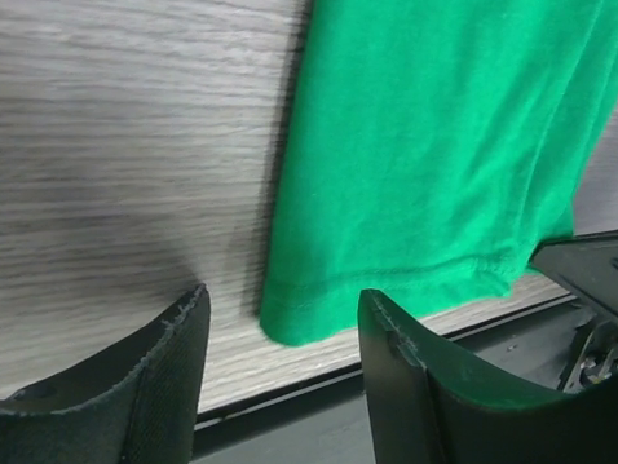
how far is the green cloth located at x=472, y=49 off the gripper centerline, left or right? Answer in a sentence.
Measured sideways from the fingers, the position of the green cloth located at x=472, y=49 is 0.061 m right.

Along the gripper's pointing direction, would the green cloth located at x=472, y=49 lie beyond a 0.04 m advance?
yes

